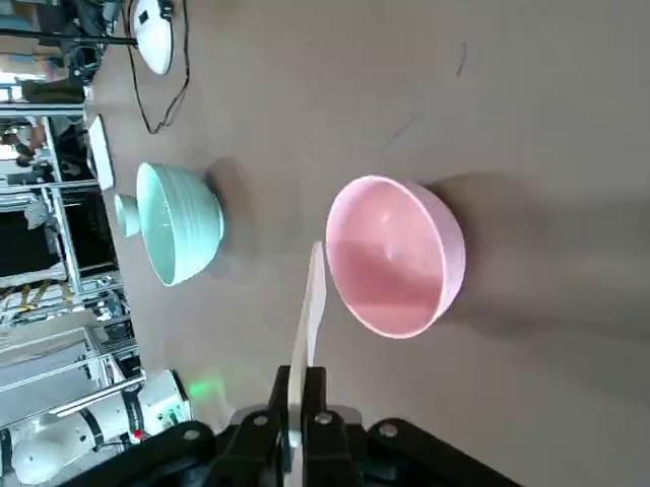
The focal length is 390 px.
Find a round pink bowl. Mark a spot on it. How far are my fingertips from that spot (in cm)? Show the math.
Where the fingertips would meet: pixel (304, 382), depth: about 15.6 cm
Round pink bowl: pixel (396, 244), depth: about 32.4 cm
Forward = object depth - fingertip depth = 32.4 - 15.6 = 16.8 cm
Right of the fingertips: about 6.6 cm
Down from the fingertips: about -5.6 cm
Total distance = sqrt(forward^2 + right^2 + down^2) = sqrt(16.8^2 + 6.6^2 + (-5.6)^2) = 18.9 cm
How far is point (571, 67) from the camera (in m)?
0.21
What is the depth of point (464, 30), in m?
0.26
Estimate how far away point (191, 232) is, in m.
0.56
